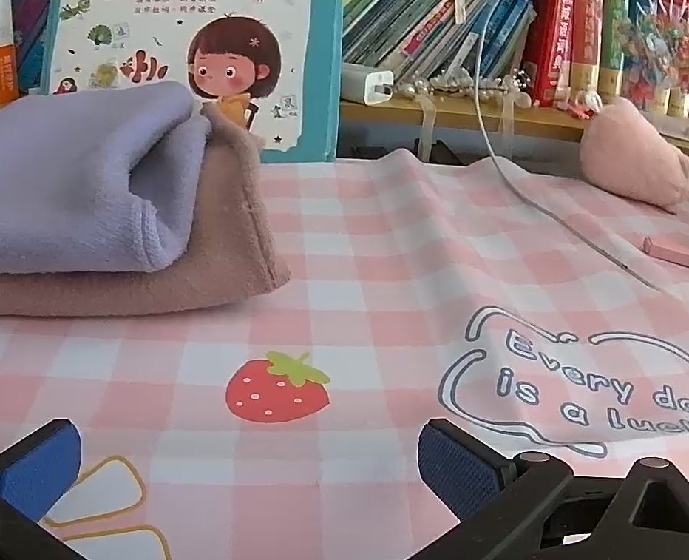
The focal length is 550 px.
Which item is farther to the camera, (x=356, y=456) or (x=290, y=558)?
(x=356, y=456)

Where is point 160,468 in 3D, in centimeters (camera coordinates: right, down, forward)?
(-5.9, 6.2, 16.5)

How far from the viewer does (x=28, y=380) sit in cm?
19.0

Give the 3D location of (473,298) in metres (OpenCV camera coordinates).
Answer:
(0.065, 0.009, 0.273)

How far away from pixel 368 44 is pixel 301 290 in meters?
0.309

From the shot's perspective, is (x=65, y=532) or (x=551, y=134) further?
(x=551, y=134)

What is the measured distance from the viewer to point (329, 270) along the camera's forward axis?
0.285m

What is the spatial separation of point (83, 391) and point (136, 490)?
54 mm

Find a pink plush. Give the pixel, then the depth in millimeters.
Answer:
[635,156], 412 millimeters

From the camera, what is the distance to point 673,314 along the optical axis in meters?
0.279

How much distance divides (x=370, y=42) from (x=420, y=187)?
0.187 metres

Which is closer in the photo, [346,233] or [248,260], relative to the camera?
[248,260]

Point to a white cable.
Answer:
[561,215]

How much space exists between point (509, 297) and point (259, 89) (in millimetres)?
245

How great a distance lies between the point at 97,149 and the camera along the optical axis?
0.250 metres

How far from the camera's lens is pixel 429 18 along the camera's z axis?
1.557ft

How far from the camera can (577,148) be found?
1.601 ft

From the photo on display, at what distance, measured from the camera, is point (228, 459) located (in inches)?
6.81

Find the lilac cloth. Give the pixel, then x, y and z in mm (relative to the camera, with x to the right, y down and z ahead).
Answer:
(29, 200), at (-138, -36, 214)

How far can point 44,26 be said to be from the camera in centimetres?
43.6
